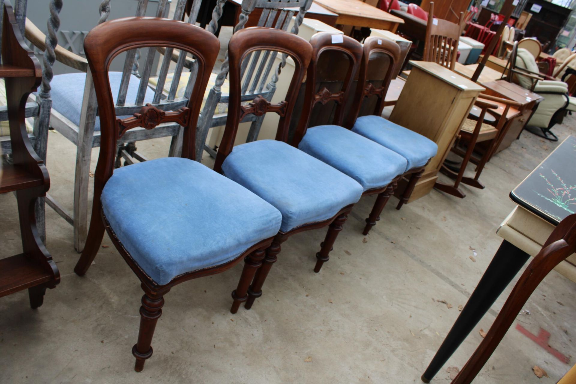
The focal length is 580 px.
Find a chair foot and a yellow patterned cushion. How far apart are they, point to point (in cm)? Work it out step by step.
Chair foot: at (147, 327), depth ~ 160.1 cm
Yellow patterned cushion: at (183, 88), depth ~ 228.4 cm
Offset across the image ~ 78.6 cm
Depth offset = 228.4 - 160.1 = 68.3 cm
Straight-line distance = sqrt(offset across the image**2 + depth offset**2) = sqrt(78.6**2 + 68.3**2) = 104.1 cm
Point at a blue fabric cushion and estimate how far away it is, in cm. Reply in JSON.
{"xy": [184, 216], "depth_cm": 156.1}
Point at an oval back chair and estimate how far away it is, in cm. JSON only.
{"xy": [166, 187], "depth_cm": 164.9}
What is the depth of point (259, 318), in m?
2.050
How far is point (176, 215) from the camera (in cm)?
155.7
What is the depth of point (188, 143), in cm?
188.2
